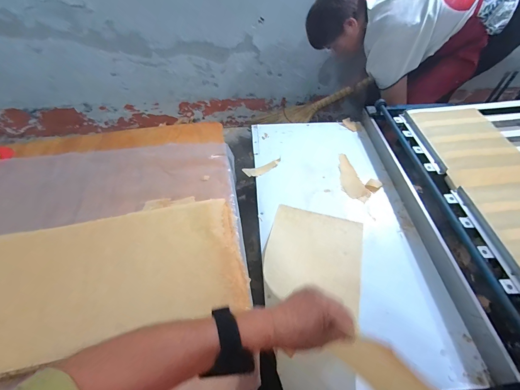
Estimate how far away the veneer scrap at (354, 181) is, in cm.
92.8
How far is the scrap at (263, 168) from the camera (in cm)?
95.1
